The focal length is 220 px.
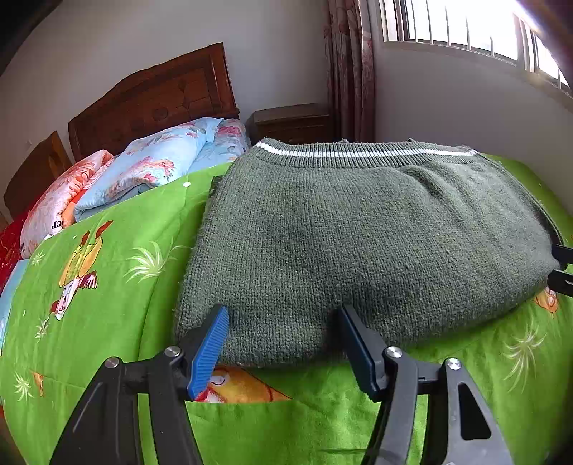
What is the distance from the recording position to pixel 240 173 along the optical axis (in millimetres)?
206

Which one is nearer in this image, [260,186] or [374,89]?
[260,186]

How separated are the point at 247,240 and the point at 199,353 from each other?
94 millimetres

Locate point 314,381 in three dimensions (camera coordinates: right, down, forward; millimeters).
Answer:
(19, 76, 111)

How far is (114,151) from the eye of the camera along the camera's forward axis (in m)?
1.24

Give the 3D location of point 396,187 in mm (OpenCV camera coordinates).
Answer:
(105, -57, 176)

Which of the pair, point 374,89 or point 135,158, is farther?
point 374,89

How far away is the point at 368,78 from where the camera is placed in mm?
890

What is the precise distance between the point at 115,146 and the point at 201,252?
184.8 cm

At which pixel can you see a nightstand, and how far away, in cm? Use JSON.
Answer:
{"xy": [292, 121], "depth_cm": 119.1}

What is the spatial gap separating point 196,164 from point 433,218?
90.5 cm

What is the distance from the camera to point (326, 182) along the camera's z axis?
200 mm

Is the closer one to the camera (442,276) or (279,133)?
(442,276)

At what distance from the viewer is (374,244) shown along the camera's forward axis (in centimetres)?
13.7

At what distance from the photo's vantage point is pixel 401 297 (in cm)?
11.2

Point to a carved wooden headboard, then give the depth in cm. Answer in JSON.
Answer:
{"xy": [154, 96], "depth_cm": 107.7}

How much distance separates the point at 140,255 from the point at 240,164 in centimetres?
14.2

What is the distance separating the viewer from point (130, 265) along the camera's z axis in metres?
0.18

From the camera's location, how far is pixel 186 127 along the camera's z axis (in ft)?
2.90
